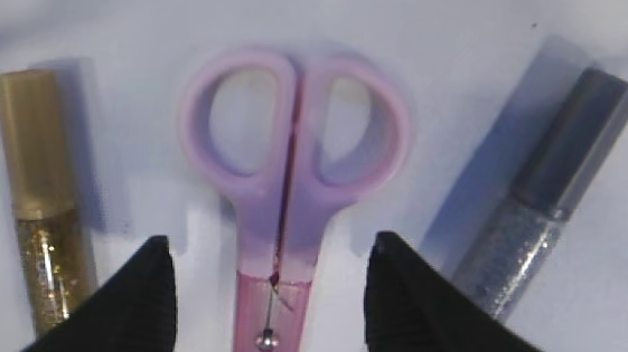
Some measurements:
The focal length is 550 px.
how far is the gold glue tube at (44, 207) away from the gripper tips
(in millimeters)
51 millimeters
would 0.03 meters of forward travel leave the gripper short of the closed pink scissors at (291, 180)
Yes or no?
No
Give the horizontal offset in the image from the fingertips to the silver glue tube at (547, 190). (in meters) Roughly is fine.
Right 0.06 meters
